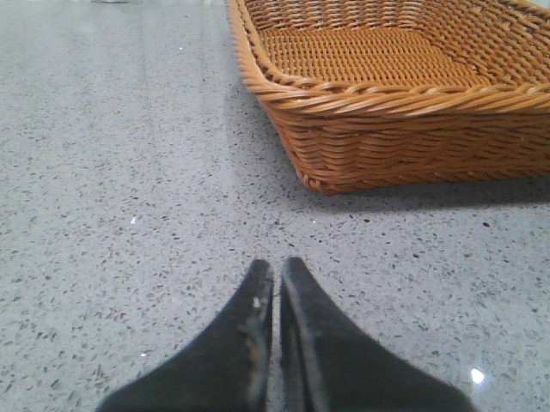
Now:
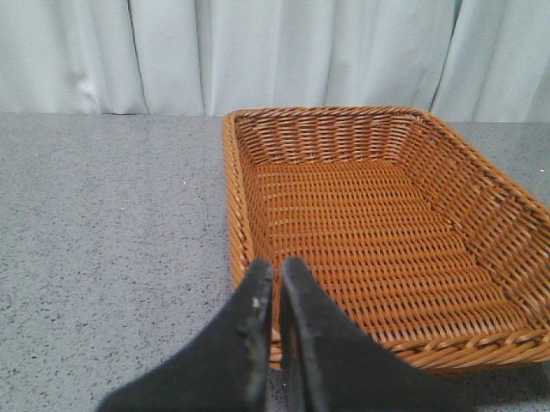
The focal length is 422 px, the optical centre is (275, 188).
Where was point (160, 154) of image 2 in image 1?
[154, 30]
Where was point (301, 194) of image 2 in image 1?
[309, 52]
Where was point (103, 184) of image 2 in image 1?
[93, 50]
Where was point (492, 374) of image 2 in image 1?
[530, 181]
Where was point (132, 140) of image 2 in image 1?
[124, 20]
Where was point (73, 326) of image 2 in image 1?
[62, 147]
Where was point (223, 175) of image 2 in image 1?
[223, 44]
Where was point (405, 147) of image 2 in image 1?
[422, 11]
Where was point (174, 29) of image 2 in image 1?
out of view
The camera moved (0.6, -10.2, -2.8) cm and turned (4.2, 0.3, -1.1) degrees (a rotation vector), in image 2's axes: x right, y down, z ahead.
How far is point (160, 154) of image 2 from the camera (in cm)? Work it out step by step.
Same point in image 1: (154, 30)
Lens distortion: small
With the camera's turn undone = (154, 30) rotated by (-4.2, -0.3, 1.1) degrees = (157, 62)
Parallax in y = 62 - 154 = -92 px
Pixels from centre = 62 - 188 = -126 px
Depth = (focal length · move down - pixels from centre · move ahead) / parallax = (422 · (-10.2) - (-126) · (-2.8)) / (-92) = (-4304.4 - 352.8) / (-92) = -4657.2 / (-92) = 50.6 cm
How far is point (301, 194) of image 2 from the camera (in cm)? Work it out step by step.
Same point in image 1: (309, 52)
Lens distortion: small
With the camera's turn undone = (309, 52) rotated by (-4.2, -0.3, 1.1) degrees = (308, 86)
Parallax in y = 86 - 194 = -108 px
Pixels from centre = 86 - 188 = -102 px
Depth = (focal length · move down - pixels from centre · move ahead) / parallax = (422 · (-10.2) - (-102) · (-2.8)) / (-108) = (-4304.4 - 285.6) / (-108) = -4590 / (-108) = 42.5 cm
